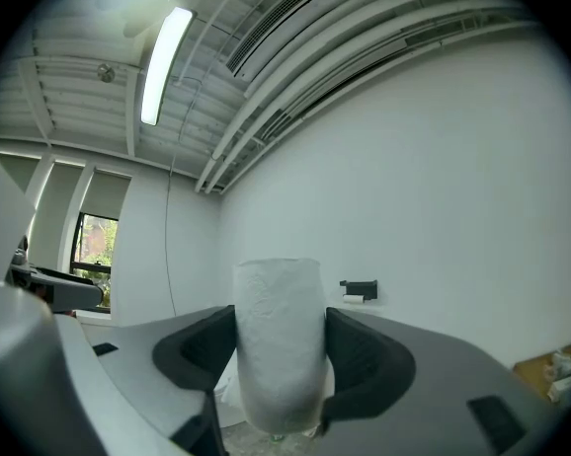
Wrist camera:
In terms of distance from the camera, does the surface at column 315, row 346 exceed the surface at column 352, row 186? Reply YES or NO. NO
In terms of distance from the camera, does the surface at column 273, row 289 exceed the surface at column 279, row 196? Reply YES or NO. NO
In terms of distance from the camera, does the surface at column 286, row 134 exceed the surface at column 236, row 216? Reply YES or NO. NO
